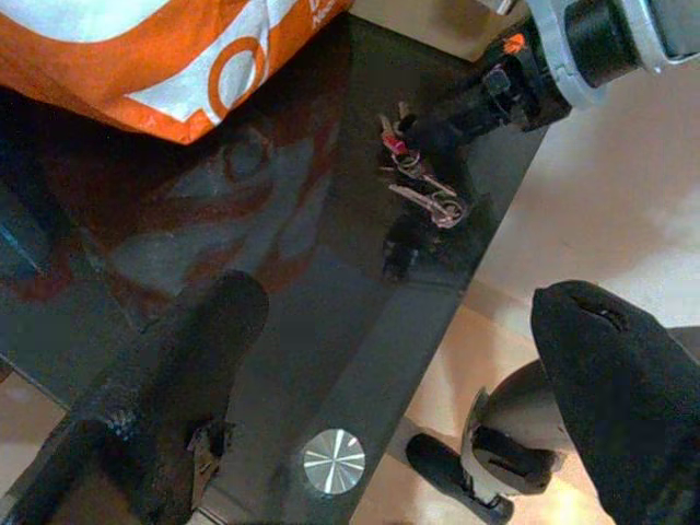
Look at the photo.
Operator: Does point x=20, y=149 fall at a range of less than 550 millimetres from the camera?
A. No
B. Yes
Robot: B. Yes
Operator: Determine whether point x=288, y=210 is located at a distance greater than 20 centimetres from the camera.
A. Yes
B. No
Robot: A. Yes
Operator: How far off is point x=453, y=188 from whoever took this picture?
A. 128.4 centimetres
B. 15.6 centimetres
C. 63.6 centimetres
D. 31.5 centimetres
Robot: D. 31.5 centimetres
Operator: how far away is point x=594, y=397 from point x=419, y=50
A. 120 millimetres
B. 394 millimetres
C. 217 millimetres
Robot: B. 394 millimetres
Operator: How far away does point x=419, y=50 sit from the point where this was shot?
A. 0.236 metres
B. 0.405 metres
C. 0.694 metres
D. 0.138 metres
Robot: B. 0.405 metres
